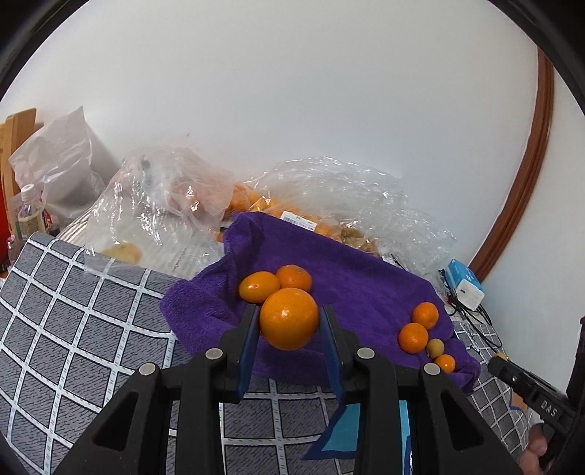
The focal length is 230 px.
pixel [273, 97] distance from viewpoint ... 337 millimetres
depth to pixel [215, 96] ... 326 millimetres
sensor-to-pixel [430, 153] distance ... 397 millimetres
